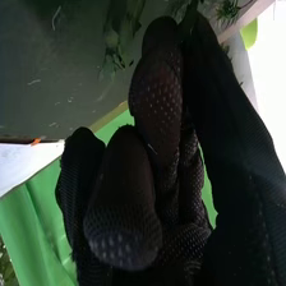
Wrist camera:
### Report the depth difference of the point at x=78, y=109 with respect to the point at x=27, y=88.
9.1 cm

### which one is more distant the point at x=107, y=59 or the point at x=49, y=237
the point at x=49, y=237

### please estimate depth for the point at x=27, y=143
17.3 cm

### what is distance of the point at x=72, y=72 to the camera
11.6 cm

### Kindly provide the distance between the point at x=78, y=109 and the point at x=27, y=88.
9.1 cm

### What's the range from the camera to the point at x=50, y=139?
21.8 cm

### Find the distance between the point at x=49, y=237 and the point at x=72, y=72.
141.0 cm

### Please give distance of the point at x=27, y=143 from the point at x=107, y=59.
12.3 cm

